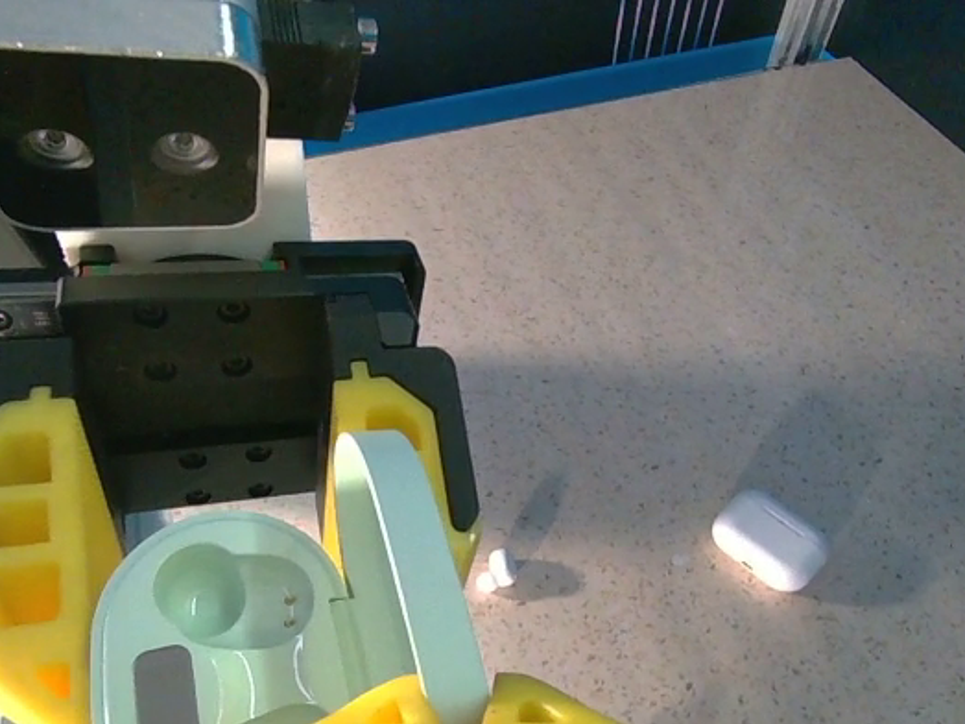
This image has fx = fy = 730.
Question: Please work out how wide the white case is. Use cm. Return JSON.
Answer: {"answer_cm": 4.1}

Question: If you measured straight from the table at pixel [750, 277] to the white case at pixel [770, 538] with a ruler, what would you get (cm)? Return JSON.
Answer: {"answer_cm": 23.9}

Question: Could you estimate how far the table is from the camera (cm)? Return JSON.
Answer: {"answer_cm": 54.8}

